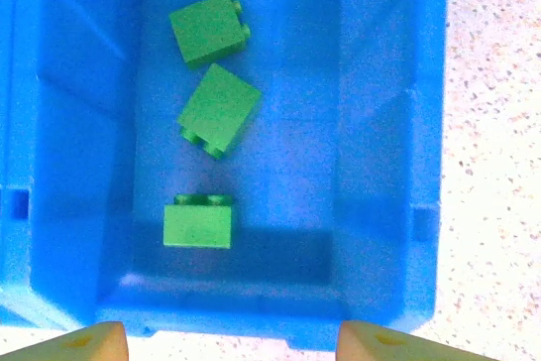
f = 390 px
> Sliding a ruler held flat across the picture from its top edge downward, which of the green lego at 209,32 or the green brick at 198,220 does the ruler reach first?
the green lego
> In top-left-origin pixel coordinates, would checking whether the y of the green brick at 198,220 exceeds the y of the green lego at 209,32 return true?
yes
